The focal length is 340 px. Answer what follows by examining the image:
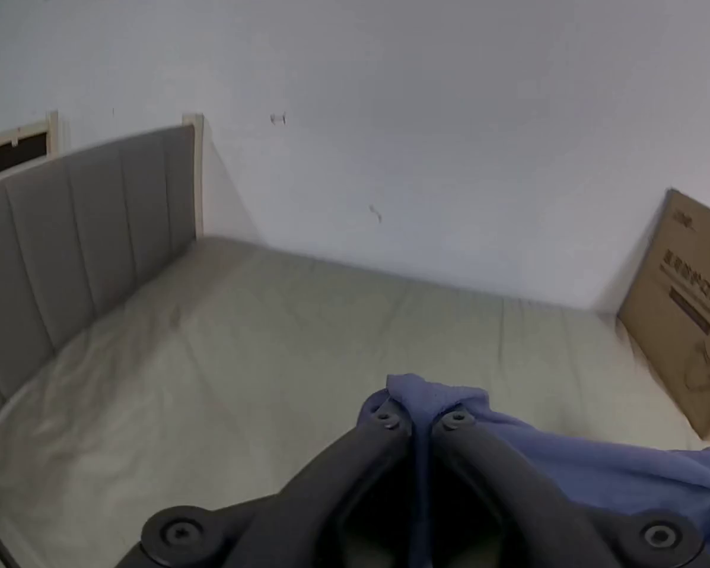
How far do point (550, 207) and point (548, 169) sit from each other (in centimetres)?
11.8

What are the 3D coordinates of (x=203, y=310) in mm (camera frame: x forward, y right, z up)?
(752, -358, -67)

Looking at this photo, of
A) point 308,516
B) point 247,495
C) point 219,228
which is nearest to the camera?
point 308,516

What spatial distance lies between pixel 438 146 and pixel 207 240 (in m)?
0.782

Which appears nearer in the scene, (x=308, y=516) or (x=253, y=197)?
(x=308, y=516)

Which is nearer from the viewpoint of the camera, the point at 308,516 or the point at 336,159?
the point at 308,516

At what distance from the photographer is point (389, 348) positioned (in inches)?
28.74

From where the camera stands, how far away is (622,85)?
2.031 feet

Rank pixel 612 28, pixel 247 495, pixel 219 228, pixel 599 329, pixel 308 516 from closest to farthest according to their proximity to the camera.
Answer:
pixel 308 516
pixel 247 495
pixel 612 28
pixel 599 329
pixel 219 228

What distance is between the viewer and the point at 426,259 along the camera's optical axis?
1008 millimetres

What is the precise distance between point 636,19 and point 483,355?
1058mm

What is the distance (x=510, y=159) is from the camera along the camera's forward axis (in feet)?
2.660

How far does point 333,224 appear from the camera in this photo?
1.011 m

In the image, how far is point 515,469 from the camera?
0.215ft

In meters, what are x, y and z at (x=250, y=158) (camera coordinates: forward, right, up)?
(0.956, -0.329, 0.368)

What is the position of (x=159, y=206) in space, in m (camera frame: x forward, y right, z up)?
(0.825, -0.545, 0.195)

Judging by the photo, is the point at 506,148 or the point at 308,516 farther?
the point at 506,148

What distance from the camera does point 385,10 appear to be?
68.0 centimetres

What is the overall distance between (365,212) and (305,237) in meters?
0.210

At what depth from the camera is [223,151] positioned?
959 mm

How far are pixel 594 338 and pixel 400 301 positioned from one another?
60.2 cm

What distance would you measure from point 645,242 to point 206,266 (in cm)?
139.8

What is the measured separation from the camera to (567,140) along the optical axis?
2.445 ft
